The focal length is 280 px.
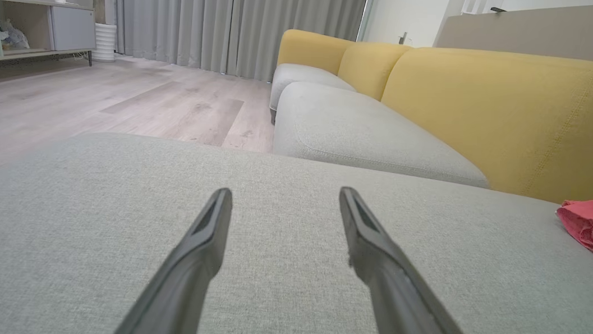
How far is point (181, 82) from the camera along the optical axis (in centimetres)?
257.0

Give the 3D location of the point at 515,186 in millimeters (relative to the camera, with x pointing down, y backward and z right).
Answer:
(50, -727, 574)

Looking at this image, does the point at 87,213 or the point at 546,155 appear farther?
the point at 546,155

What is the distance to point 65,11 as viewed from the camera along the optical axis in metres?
1.958

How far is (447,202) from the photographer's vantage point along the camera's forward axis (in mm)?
406

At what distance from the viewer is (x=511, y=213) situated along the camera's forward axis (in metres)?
0.426

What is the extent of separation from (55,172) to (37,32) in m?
2.465

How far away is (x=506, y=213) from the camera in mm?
425

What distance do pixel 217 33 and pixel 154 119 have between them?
7.478ft

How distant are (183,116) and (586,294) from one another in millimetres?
1783

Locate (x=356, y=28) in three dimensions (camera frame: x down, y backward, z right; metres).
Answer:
(-1.708, -3.427, 0.735)

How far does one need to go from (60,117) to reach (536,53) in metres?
2.127

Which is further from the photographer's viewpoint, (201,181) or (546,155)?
(546,155)

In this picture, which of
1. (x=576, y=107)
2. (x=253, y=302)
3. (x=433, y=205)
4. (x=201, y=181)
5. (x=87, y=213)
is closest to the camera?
(x=253, y=302)

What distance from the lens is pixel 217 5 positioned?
10.552ft

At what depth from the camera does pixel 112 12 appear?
3016 mm

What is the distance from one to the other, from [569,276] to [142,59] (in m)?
3.971

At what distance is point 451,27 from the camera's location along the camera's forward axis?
1.631m

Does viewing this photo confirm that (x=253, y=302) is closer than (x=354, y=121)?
Yes

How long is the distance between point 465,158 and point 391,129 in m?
0.274

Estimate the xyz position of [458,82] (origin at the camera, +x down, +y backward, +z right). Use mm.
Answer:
(-308, -1022, 588)

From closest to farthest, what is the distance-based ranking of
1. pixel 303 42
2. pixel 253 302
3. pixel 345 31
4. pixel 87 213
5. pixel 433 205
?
pixel 253 302 < pixel 87 213 < pixel 433 205 < pixel 303 42 < pixel 345 31

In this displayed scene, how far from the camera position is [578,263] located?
1.095ft
